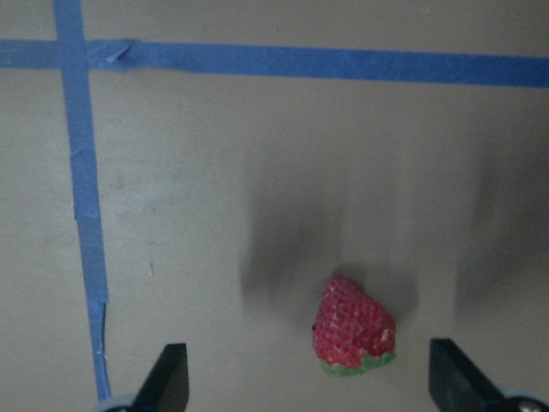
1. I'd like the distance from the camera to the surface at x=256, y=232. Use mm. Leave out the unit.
163
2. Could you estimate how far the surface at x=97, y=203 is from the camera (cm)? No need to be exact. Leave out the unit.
16
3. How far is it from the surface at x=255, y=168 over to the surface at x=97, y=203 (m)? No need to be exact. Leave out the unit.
0.07
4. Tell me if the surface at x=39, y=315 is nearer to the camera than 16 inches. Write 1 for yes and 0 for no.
1
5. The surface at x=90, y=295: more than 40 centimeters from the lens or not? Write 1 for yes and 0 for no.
0
